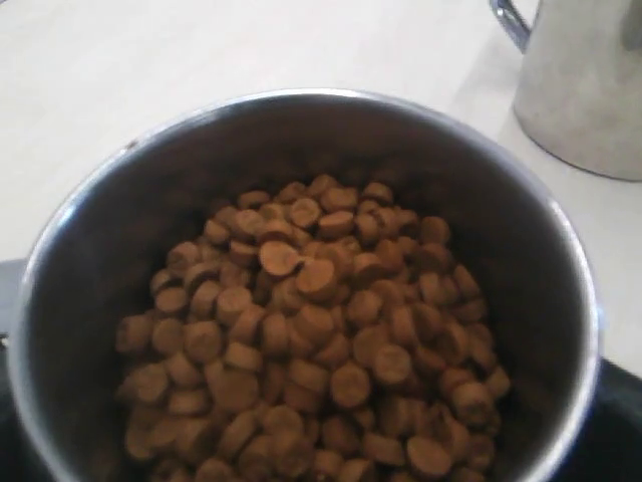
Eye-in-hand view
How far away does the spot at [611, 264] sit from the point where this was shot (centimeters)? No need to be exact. I'd estimate 16cm.
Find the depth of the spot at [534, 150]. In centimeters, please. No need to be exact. It's 20cm away.
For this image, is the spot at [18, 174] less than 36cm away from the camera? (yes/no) yes
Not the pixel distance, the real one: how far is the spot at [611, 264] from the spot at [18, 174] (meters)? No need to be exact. Roughly 0.23m in a straight line.
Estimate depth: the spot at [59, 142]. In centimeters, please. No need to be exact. Looks like 22cm.
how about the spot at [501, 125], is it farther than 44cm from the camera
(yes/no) no
